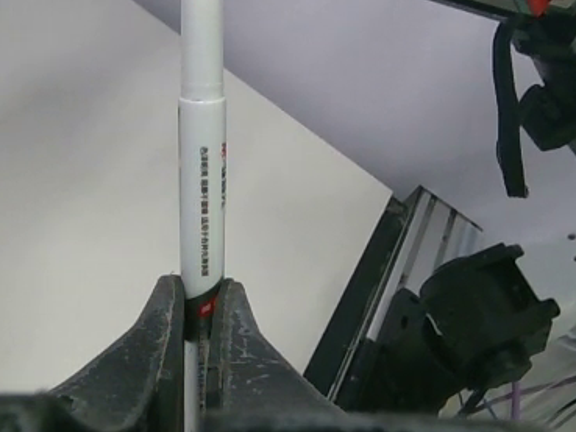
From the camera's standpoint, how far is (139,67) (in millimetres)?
644

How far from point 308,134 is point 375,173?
107mm

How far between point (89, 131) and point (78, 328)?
206mm

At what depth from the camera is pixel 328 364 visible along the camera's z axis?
51.5cm

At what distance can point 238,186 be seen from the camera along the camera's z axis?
0.60 meters

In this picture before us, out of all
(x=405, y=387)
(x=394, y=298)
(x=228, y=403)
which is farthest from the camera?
(x=394, y=298)

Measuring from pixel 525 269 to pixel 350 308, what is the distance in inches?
7.13

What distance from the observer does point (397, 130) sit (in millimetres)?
735

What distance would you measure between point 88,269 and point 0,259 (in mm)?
63

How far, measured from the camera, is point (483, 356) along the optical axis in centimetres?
42.8

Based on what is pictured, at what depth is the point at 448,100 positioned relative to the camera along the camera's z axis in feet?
2.28

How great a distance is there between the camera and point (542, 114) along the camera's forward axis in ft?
0.88

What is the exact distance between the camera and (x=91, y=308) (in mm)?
426

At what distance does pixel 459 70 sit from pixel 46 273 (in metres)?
0.48

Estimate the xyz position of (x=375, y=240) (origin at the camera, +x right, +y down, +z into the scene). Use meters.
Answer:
(0.091, 0.027, 0.657)

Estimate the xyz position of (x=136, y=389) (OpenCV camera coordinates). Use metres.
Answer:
(-0.022, 0.025, 0.085)

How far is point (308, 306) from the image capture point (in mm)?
540

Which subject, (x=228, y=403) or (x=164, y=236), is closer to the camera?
(x=228, y=403)

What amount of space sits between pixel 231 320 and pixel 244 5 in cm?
65.5

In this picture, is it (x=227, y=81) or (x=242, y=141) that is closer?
(x=242, y=141)

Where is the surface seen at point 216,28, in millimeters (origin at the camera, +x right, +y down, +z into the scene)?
(-14, -36, 118)

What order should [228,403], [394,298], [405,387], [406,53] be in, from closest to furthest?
1. [228,403]
2. [405,387]
3. [394,298]
4. [406,53]

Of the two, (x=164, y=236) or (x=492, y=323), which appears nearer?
(x=492, y=323)
